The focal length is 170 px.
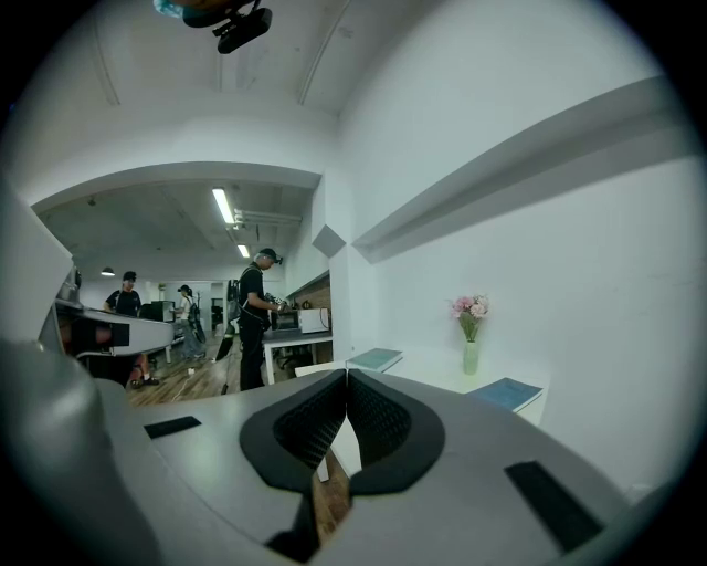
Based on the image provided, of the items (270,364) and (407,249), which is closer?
(407,249)

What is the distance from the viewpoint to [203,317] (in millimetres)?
3944

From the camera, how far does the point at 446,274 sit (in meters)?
0.67

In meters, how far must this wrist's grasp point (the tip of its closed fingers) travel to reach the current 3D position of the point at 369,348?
1.07

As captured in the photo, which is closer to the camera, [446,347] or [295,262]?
[446,347]

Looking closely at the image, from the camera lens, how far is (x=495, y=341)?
46.8cm

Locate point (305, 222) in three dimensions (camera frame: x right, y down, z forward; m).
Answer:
(-0.830, -1.154, 2.773)

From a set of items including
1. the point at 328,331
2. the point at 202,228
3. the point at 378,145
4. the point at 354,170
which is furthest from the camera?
the point at 202,228

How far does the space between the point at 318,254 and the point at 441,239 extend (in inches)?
61.25

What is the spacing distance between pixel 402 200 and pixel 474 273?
1.416 feet

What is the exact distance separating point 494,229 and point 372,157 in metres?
0.80

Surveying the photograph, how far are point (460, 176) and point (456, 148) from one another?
0.325 feet

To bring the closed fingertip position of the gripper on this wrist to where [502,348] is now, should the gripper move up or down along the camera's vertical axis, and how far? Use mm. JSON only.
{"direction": "down", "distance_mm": 156}

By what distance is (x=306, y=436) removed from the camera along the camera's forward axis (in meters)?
0.07

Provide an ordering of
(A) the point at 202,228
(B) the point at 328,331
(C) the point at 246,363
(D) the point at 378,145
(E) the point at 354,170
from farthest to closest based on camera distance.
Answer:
(A) the point at 202,228, (B) the point at 328,331, (C) the point at 246,363, (E) the point at 354,170, (D) the point at 378,145

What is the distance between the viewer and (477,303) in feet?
1.46

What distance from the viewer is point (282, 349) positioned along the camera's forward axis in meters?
2.88

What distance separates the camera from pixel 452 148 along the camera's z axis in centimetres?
43.5

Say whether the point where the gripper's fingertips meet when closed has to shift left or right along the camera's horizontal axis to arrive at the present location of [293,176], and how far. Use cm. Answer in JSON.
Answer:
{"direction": "left", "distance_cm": 47.5}

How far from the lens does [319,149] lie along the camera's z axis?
47.43 inches

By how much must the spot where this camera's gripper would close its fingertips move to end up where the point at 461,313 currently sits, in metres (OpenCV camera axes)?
(0.366, 0.031, 0.386)

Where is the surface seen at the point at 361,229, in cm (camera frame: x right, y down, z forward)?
(5.7, -36.3, 99.6)

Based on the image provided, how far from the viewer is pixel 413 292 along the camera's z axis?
0.84 meters

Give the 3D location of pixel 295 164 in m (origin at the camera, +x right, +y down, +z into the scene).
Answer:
(-0.448, -0.975, 1.098)

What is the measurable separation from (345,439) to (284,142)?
1798mm

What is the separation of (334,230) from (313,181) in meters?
0.57

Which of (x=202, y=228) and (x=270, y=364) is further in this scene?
(x=202, y=228)
